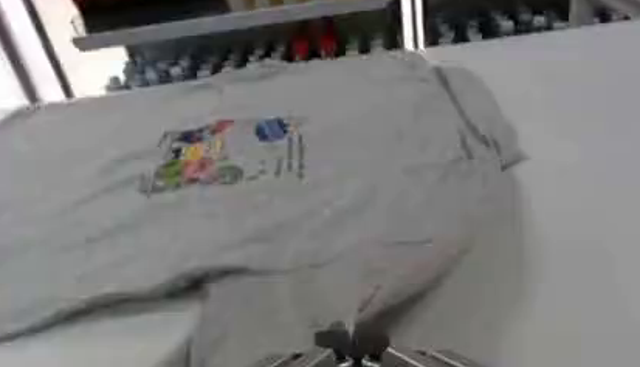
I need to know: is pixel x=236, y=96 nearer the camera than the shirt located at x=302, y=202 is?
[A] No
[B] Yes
[A] No

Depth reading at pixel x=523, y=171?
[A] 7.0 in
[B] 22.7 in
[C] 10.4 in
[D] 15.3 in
[D] 15.3 in

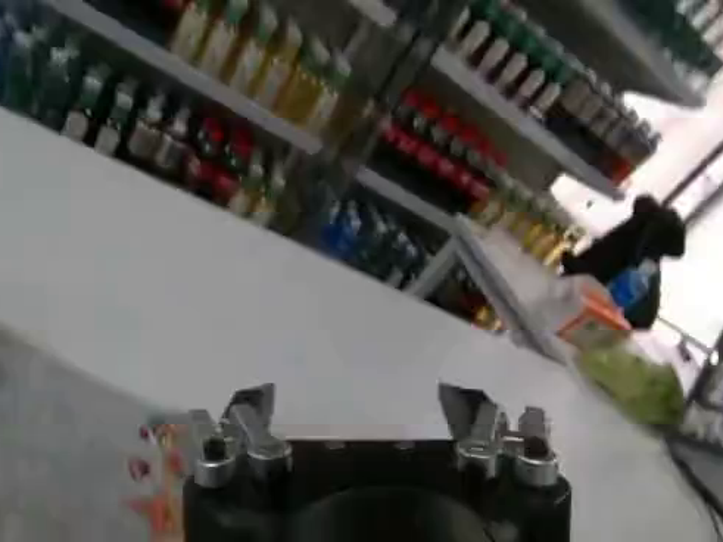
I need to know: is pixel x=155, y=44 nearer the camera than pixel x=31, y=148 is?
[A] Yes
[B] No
[B] No

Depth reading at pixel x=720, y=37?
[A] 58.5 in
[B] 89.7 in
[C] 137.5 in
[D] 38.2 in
[A] 58.5 in

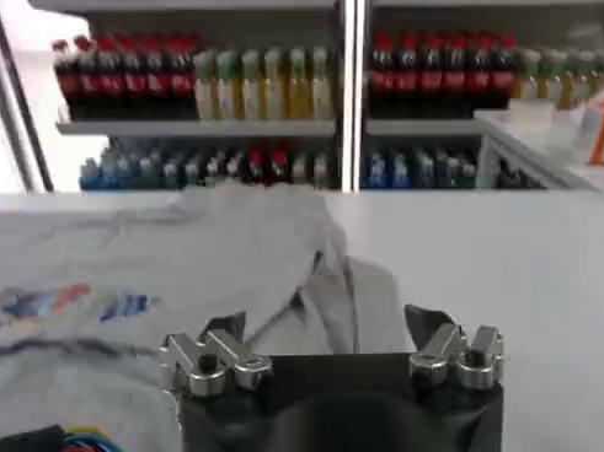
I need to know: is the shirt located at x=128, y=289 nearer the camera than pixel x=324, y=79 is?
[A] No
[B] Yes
[B] Yes

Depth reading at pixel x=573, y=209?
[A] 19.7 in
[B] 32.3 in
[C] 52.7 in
[A] 19.7 in

